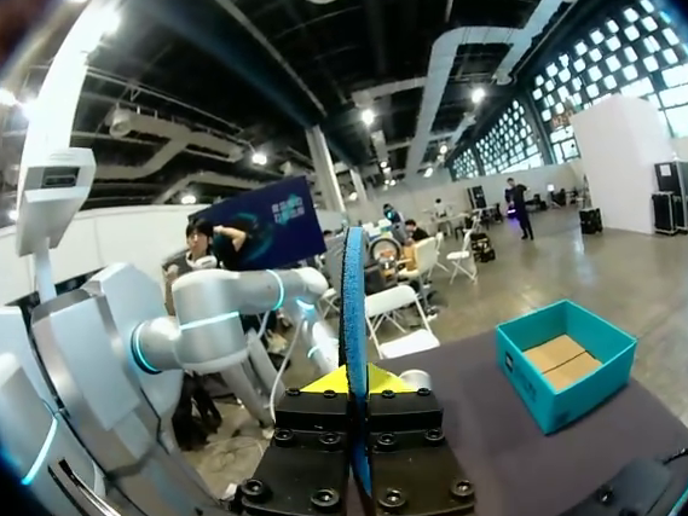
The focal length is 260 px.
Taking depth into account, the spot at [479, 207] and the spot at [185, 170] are 7.75 m apart.
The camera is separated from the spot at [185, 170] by 4.98 m.
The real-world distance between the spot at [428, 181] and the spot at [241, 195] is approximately 6.05 m.
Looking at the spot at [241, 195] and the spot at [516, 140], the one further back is the spot at [516, 140].
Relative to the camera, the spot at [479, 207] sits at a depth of 6.39 m.
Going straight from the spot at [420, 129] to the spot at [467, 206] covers 2.56 m.
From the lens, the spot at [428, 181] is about 6.71 m away.
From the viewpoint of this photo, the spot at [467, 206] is 6.51 m away.
